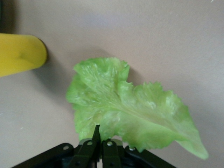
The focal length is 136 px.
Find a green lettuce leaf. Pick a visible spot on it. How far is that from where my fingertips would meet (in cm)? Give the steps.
Where the fingertips would meet: pixel (104, 133), depth ≈ 16.4 cm
Green lettuce leaf: pixel (129, 112), depth ≈ 13.2 cm
Ahead = object depth - fingertip depth = 13.2 - 16.4 = -3.2 cm
Right of the fingertips ≈ 2.7 cm
Down from the fingertips ≈ -3.3 cm
Distance = √(ahead² + right² + down²) = √((-3.2)² + 2.7² + (-3.3)²) = 5.3 cm
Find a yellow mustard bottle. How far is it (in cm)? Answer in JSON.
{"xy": [18, 54], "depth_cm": 15.0}
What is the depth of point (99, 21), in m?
0.172
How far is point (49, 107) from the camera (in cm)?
22.9
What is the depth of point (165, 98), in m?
0.138
